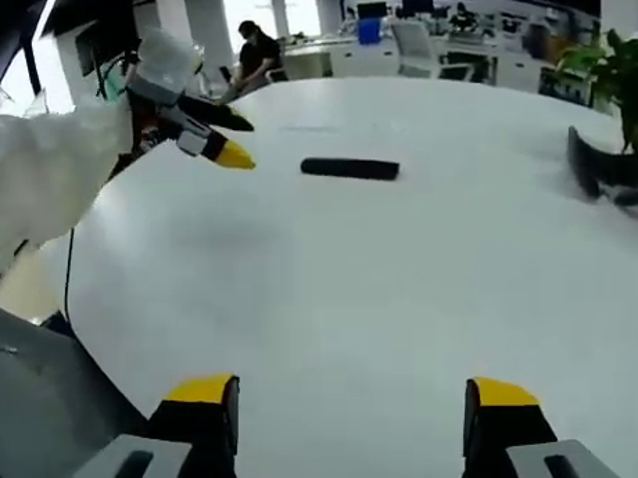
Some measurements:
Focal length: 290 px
distance the remote at (350,169) to the spot at pixel (113,324)	38.5 cm
Distance (the spot at pixel (565,105), the spot at pixel (561,53))	179.8 cm
distance from camera to the spot at pixel (339,191)	39.3 cm
